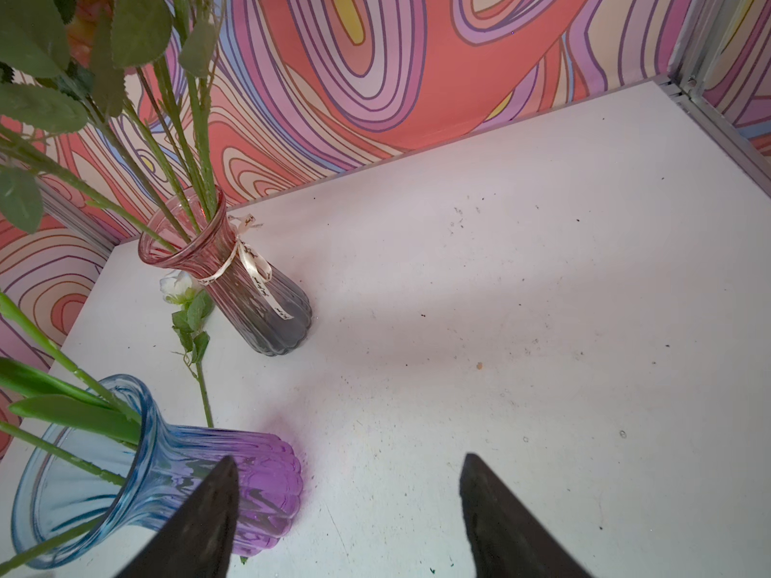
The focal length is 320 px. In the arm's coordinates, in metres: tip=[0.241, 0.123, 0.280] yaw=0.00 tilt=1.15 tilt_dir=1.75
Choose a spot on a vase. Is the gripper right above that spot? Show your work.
Vase: pixel (61, 496)
Where the gripper would land: (447, 522)
Error right in the image ~ -0.221 m
Error up in the image ~ 0.009 m
Image right, in the arm's axes = (cos(yaw), sin(yaw)) = (cos(0.00), sin(0.00)) = (1.000, 0.000)
Image up, in the arm's axes = (-sin(yaw), cos(yaw)) = (0.000, 1.000)
Move = error right * image right + error up * image up = -0.221 * (1.000, 0.000) + 0.009 * (0.000, 1.000) = (-0.221, 0.009) m
New position = tip + move = (0.241, 0.123) + (-0.221, 0.009) = (0.020, 0.132) m
Length of the move = sqrt((-0.221)**2 + 0.009**2) = 0.221 m
Lined up (within 0.02 m)? 0.221 >= 0.02, so no
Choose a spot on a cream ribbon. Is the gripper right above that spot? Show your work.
Cream ribbon: pixel (258, 268)
Where the gripper would land: (447, 522)
Error right in the image ~ -0.145 m
Error up in the image ~ 0.214 m
Image right, in the arm's axes = (cos(yaw), sin(yaw)) = (cos(0.00), sin(0.00)) = (1.000, 0.000)
Image up, in the arm's axes = (-sin(yaw), cos(yaw)) = (0.000, 1.000)
Move = error right * image right + error up * image up = -0.145 * (1.000, 0.000) + 0.214 * (0.000, 1.000) = (-0.145, 0.214) m
New position = tip + move = (0.241, 0.123) + (-0.145, 0.214) = (0.096, 0.337) m
Length of the move = sqrt((-0.145)**2 + 0.214**2) = 0.258 m
Lined up (within 0.02 m)? 0.258 >= 0.02, so no
